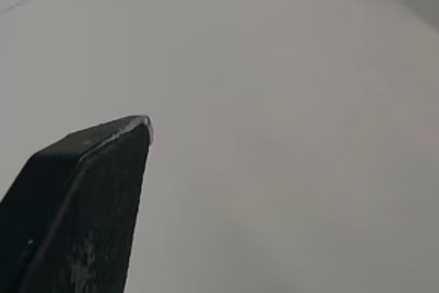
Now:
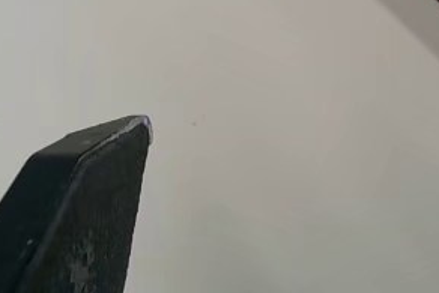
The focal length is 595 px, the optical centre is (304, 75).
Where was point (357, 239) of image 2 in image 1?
out of view
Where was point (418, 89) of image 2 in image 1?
out of view
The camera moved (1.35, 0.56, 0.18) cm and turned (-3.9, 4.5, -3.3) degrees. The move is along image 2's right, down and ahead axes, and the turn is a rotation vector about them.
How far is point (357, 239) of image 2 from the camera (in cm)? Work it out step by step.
Match in image 1: out of view, so can't triangulate
Depth by eye ~ 17.0 cm
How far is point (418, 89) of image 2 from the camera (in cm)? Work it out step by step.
Match in image 1: out of view, so can't triangulate
Depth by eye ~ 21.1 cm
